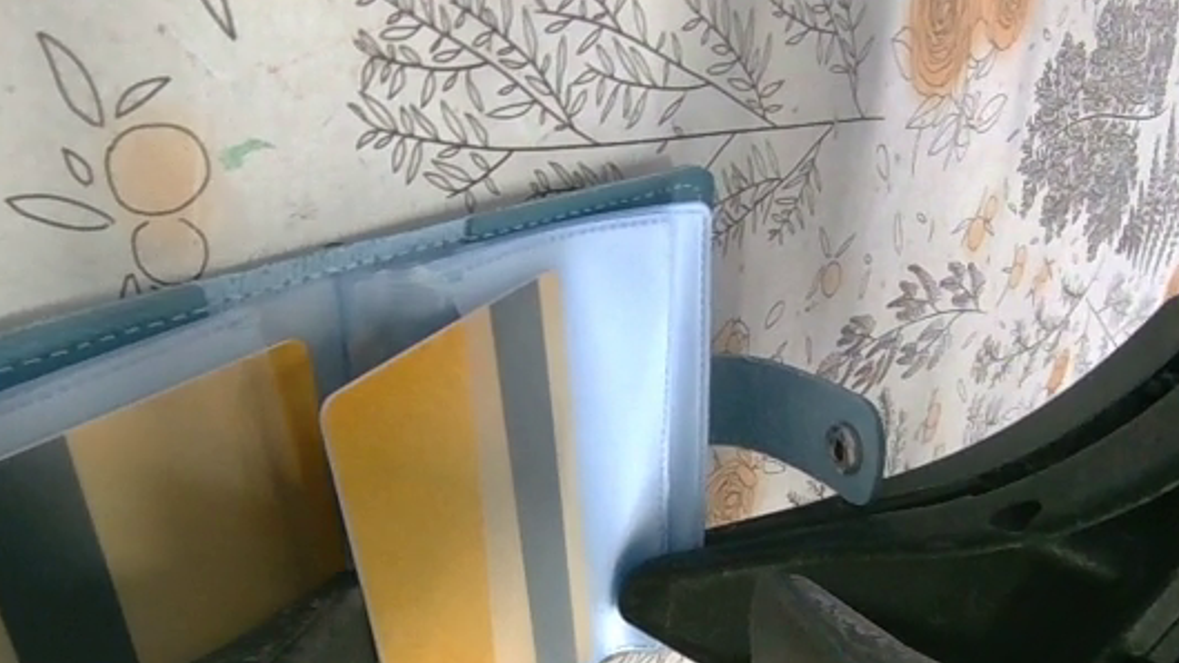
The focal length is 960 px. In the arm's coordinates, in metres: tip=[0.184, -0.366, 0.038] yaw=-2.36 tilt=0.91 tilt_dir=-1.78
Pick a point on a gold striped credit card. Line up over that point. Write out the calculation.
Gold striped credit card: pixel (448, 430)
Spot straight below the gripper: (488, 556)
Error right in the image: about -0.008 m
Error up in the image: about 0.026 m
Image right, in the arm's axes = (cos(yaw), sin(yaw)) = (cos(-2.36), sin(-2.36)) = (-0.710, -0.704)
Image up, in the arm's axes = (-sin(yaw), cos(yaw)) = (0.704, -0.710)
Move = error right * image right + error up * image up = -0.008 * (-0.710, -0.704) + 0.026 * (0.704, -0.710) = (0.024, -0.013) m
New position = tip + move = (0.184, -0.366) + (0.024, -0.013) = (0.208, -0.379) m
Distance to move = sqrt(0.024^2 + (-0.013)^2) = 0.027 m
Lined up before the move (within 0.02 m)? 0.027 >= 0.02, so no
